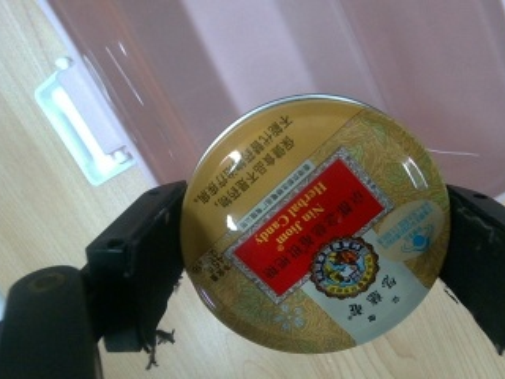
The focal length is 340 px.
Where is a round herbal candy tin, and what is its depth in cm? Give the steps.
Position in the image: (314, 223)
Edge pixels: (182, 223), (448, 223)
Size in pixels = 448 - 182 = 266 px
Real size ≈ 6.5 cm
Depth = focal length × real size / size in pixels = 340 × 6.5 / 266 = 8.3 cm
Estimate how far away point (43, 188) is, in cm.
24.3
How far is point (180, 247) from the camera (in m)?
0.089
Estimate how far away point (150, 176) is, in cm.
12.6
